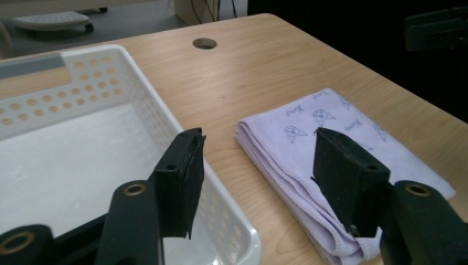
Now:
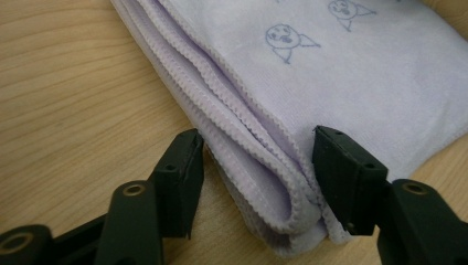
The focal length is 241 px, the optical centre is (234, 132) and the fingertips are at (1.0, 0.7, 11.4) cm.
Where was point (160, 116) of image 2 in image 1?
[272, 204]
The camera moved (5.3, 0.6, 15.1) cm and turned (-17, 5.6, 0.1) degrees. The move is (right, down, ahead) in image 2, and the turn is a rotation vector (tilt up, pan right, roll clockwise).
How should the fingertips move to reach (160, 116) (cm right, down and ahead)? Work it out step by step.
In image 1: (272, 204)
Lens distortion: small
With the camera's turn undone = (272, 204) rotated by (17, -5.6, -0.1) degrees = (247, 130)
Parallax in x = 247 - 160 = 87 px
Pixels from centre = 247 - 234 = 13 px
Depth = (focal length * move right - pixels from centre * move ahead) / parallax = (241 * 5.3 - 13 * 15.1) / 87 = (1277.3 - 196.3) / 87 = 1081 / 87 = 12.4 cm
Right of the camera = (x - centre x) * depth / focal length = (160 - 234) * 12.4 / 241 = -3.8 cm
Down from the camera = (y - centre y) * depth / focal length = (116 - 132) * 12.4 / 241 = -0.8 cm
Offset = (right, down, depth) - fingertips = (-3.8, -0.8, 12.4) - (1.0, 0.7, 11.4) = (-4.8, -1.5, 1.0) cm
Is that point where the fingertips would close? maybe
